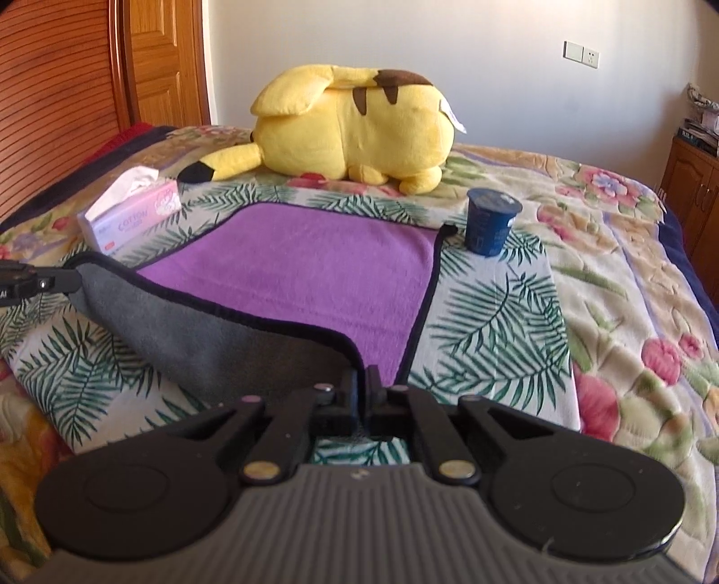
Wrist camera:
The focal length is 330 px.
| the dark cup at pixel (490, 220) depth (meters) | 0.342 |
| pixel (416, 92) depth (meters) | 0.482 |
| pixel (423, 47) depth (meters) | 1.139 |
